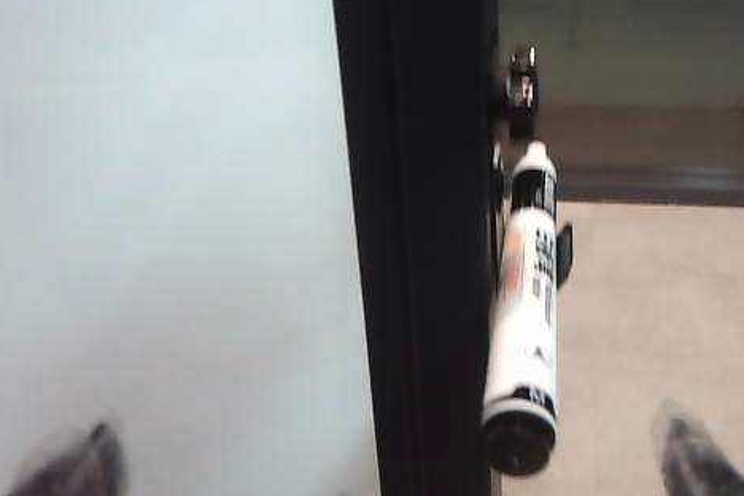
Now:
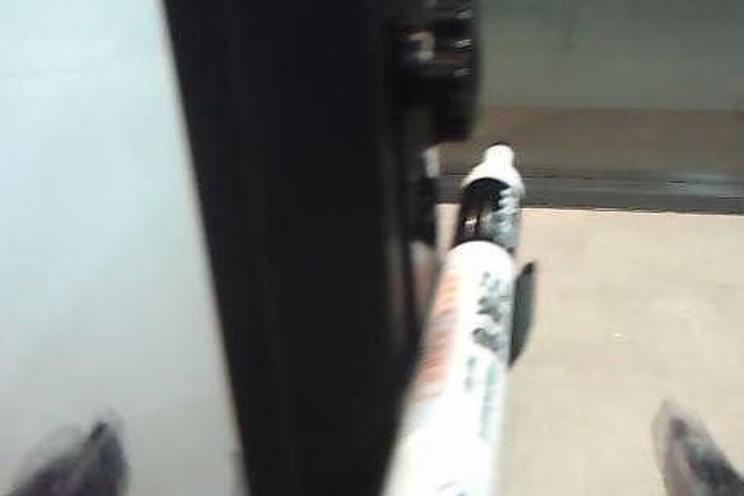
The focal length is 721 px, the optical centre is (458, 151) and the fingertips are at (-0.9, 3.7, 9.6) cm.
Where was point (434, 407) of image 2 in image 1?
[516, 305]
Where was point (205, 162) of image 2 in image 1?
[365, 159]
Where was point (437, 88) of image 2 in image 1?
[515, 113]
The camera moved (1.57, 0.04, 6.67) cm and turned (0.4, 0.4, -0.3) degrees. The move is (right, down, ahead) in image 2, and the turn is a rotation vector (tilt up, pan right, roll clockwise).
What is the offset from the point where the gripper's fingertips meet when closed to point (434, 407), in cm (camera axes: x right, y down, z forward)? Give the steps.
Same point in image 1: (516, 305)
Lens distortion: small
Corrected for the turn = (516, 305) rotated by (-0.4, -0.4, 0.3) degrees = (510, 310)
Disparity in y = 310 - 407 = -97 px
Pixels from centre = 310 - 151 = 159 px
Depth = (focal length * move down - pixels from centre * move ahead) / disparity = (721 * 0.04 - 159 * 6.67) / (-97) = (28.84 - 1060.53) / (-97) = -1031.69 / (-97) = 10.6 cm
Right of the camera = (x - centre x) * depth / focal length = (434 - 458) * 10.6 / 721 = -0.4 cm
Down from the camera = (y - centre y) * depth / focal length = (407 - 151) * 10.6 / 721 = 3.8 cm
From the fingertips = (right, down, depth) - fingertips = (-0.4, 3.8, 10.6) - (-0.9, 3.7, 9.6) = (0.5, 0.1, 1.0) cm
Between the fingers? maybe
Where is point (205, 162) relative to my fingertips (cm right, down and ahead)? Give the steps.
Same point in image 1: (365, 159)
Lens distortion: small
Corrected for the turn = (365, 159) rotated by (-0.4, -0.4, 0.3) degrees = (360, 164)
Disparity in x = 360 - 205 = 155 px
Pixels from centre = 360 - 458 = -98 px
Depth = (focal length * move right - pixels from centre * move ahead) / disparity = (721 * 1.57 - (-98) * 6.67) / 155 = (1131.97 - (-653.66)) / 155 = 1785.63 / 155 = 11.5 cm
Right of the camera = (x - centre x) * depth / focal length = (205 - 458) * 11.5 / 721 = -4.0 cm
Down from the camera = (y - centre y) * depth / focal length = (162 - 151) * 11.5 / 721 = 0.2 cm
From the fingertips = (right, down, depth) - fingertips = (-4.0, 0.2, 11.5) - (-0.9, 3.7, 9.6) = (-3.1, -3.5, 1.9) cm
Between the fingers? no
